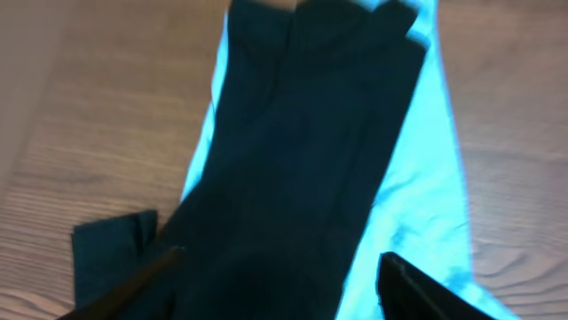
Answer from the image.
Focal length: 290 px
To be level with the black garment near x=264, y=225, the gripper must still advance 12.8 cm.
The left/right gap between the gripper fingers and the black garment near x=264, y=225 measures 1.7 cm to the left.
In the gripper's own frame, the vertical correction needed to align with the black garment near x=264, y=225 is 8.7 cm down.
